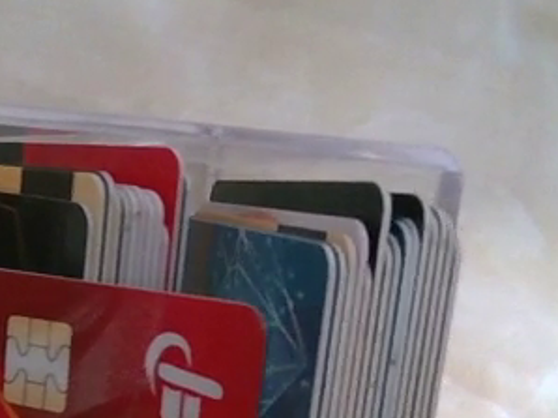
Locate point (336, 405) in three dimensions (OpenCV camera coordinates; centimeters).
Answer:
(0.5, 1.9, 7.0)

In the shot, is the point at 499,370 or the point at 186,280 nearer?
the point at 186,280

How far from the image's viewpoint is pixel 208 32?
0.15m

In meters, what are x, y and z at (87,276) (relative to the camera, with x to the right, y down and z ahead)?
(-0.022, 0.007, 0.081)

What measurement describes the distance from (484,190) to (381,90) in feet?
0.10

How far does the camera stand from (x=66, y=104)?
144 millimetres

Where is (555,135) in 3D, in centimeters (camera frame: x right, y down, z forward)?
(5.6, -1.4, 16.5)

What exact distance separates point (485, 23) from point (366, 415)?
11.0cm

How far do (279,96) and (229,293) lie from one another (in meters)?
0.09

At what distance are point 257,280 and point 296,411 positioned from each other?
1.3 centimetres

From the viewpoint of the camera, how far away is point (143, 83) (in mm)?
147

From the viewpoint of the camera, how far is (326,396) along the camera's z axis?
70 mm

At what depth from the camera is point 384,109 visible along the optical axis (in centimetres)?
15.7

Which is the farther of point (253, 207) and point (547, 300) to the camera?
point (547, 300)

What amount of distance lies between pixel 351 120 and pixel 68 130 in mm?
57

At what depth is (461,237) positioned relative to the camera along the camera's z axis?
16.1 centimetres

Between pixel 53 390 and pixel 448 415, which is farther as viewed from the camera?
pixel 448 415

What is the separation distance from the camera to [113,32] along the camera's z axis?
14.5cm

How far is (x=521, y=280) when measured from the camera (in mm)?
164

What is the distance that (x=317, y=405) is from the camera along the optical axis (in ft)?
0.23

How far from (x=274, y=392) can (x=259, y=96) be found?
9.1cm
